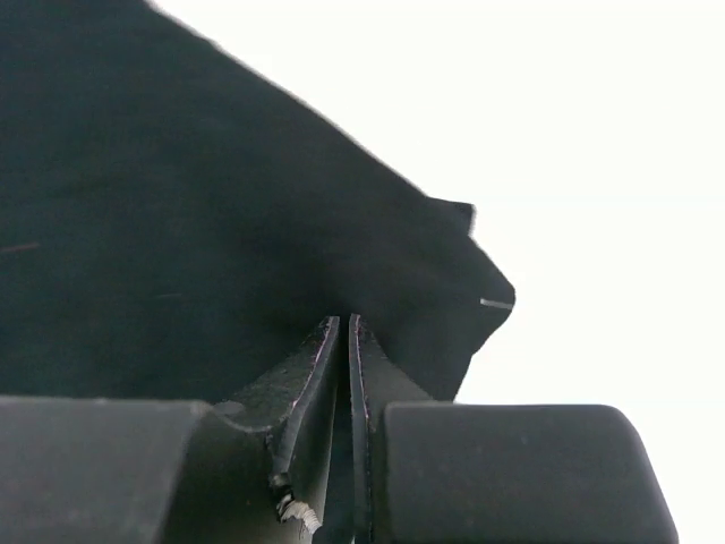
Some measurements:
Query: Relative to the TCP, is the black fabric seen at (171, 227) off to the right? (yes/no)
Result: No
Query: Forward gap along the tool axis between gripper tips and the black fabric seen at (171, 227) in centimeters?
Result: 3.0 cm
